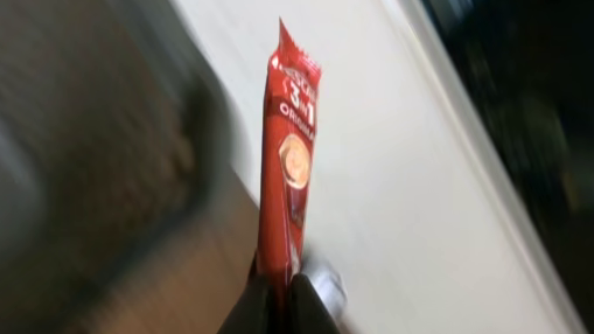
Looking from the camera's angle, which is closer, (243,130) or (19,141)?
(19,141)

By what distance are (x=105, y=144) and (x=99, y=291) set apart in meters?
0.184

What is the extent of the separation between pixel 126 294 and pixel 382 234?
0.385 m

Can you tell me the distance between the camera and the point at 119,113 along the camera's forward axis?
0.509 m

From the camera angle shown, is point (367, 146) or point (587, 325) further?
point (587, 325)

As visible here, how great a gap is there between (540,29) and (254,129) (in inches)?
15.21

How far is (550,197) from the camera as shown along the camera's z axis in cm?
54.1

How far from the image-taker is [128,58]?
54.2 centimetres

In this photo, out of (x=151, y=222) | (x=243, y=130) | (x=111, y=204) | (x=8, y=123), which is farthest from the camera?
(x=243, y=130)

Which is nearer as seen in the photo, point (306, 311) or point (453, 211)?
point (306, 311)

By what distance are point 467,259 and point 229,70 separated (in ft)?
1.505

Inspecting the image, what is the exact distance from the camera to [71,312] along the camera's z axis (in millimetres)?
399

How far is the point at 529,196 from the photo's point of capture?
1.802 feet

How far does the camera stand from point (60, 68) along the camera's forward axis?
44.7 centimetres

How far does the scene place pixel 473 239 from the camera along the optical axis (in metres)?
0.570

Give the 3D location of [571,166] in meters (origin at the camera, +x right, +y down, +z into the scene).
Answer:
(0.355, -0.001, 0.509)

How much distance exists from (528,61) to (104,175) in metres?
0.535

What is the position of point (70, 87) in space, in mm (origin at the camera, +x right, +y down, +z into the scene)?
(-284, -100, 455)

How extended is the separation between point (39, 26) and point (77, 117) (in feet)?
0.369

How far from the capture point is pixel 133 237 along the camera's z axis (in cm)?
47.9

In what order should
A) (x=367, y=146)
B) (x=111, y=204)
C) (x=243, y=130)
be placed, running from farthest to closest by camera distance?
(x=243, y=130) → (x=367, y=146) → (x=111, y=204)

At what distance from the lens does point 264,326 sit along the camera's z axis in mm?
71

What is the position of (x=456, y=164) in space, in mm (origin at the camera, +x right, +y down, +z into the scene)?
(213, -4, 518)
